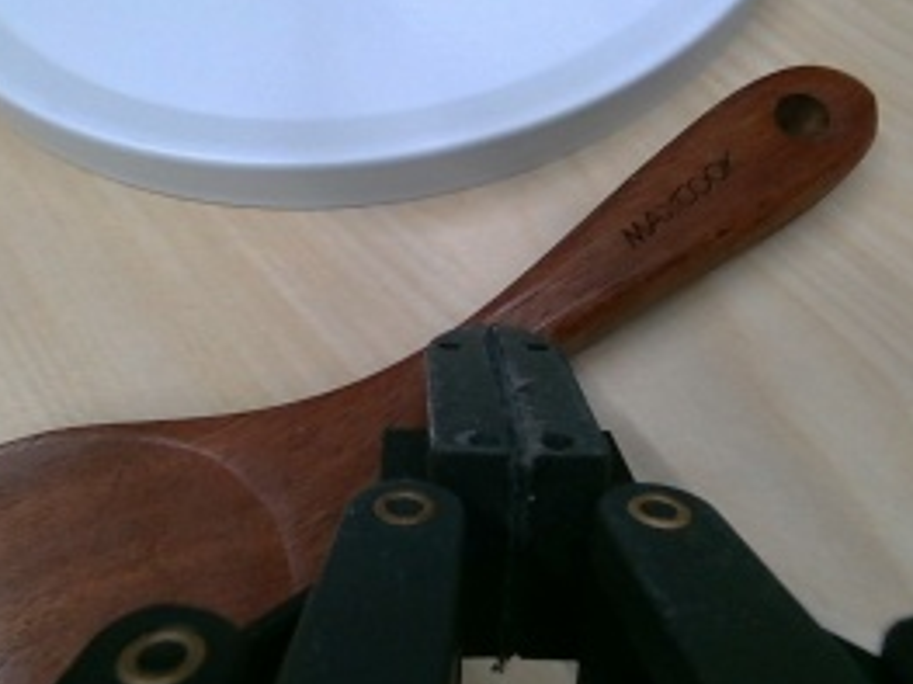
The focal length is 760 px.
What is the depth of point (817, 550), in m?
0.109
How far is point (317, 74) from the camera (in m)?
0.144
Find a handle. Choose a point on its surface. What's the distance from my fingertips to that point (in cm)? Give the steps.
Where the fingertips would meet: pixel (471, 373), depth ≈ 11.2 cm
Handle: pixel (758, 161), depth ≈ 12.6 cm
Ahead = object depth − fingertip depth = 12.6 − 11.2 = 1.4 cm
Right of the fingertips ≈ 4.9 cm
Down from the fingertips ≈ -3.5 cm
Straight-line distance = √(ahead² + right² + down²) = √(1.4² + 4.9² + (-3.5)²) = 6.2 cm
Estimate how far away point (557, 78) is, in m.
0.139
